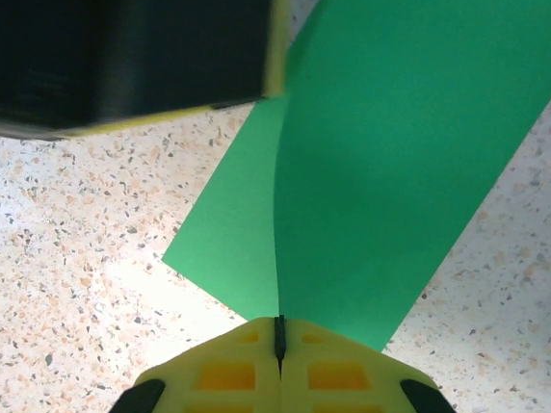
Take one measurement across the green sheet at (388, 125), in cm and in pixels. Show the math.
True span ≈ 9.3 cm
Endpoints: (291, 60), (487, 191)
Span in pixels = √((487 − 291)² + (191 − 60)²) = 236 px
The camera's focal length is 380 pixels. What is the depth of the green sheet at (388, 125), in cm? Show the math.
Depth = focal length × true span / span in pixels = 380 × 9.3 / 236 = 15.0 cm
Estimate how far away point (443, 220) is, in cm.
14.6
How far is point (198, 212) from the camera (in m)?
0.162
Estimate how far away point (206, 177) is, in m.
0.162
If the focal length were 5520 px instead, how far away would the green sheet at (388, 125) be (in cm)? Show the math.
Depth = focal length × true span / span in pixels = 5520 × 9.3 / 236 = 217.5 cm
